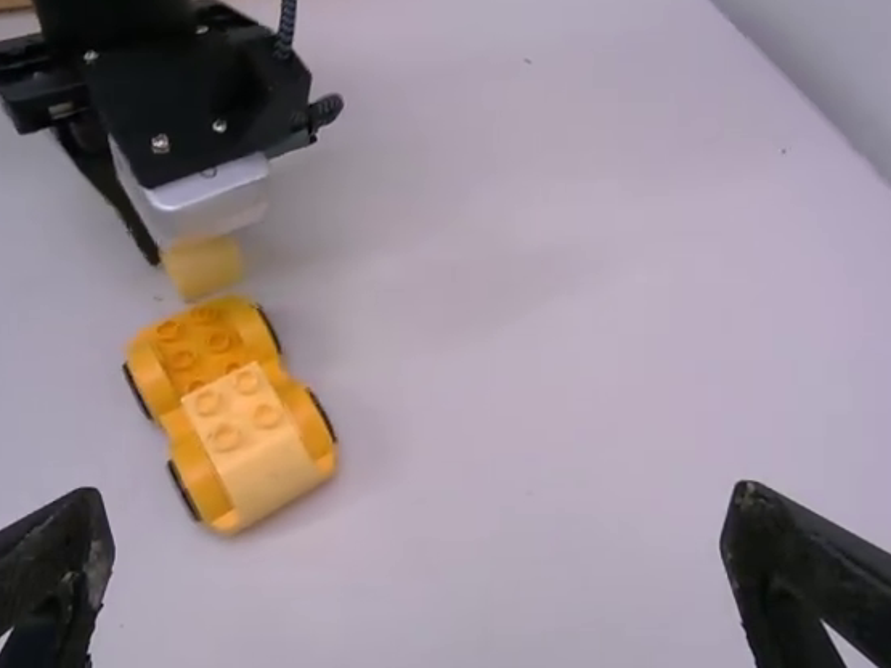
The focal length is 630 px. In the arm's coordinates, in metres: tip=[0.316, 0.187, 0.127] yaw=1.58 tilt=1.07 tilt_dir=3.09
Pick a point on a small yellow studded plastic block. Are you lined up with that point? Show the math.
Small yellow studded plastic block: pixel (249, 435)
Going straight down, the gripper lands at: (374, 644)
Offset right in the picture ≈ -0.048 m
Offset up in the picture ≈ 0.061 m
Picture right, in the arm's axes = (cos(yaw), sin(yaw)) = (cos(1.58), sin(1.58)) = (-0.009, 1.000)
Picture up, in the arm's axes = (-sin(yaw), cos(yaw)) = (-1.000, -0.009)
Move = offset right * picture right + offset up * picture up = -0.048 * (-0.009, 1.000) + 0.061 * (-1.000, -0.009) = (-0.061, -0.049) m
New position = tip + move = (0.316, 0.187) + (-0.061, -0.049) = (0.255, 0.138) m
Length of the move = sqrt((-0.061)^2 + (-0.049)^2) = 0.078 m
Lined up (within 0.02 m)? 0.078 >= 0.02, so no
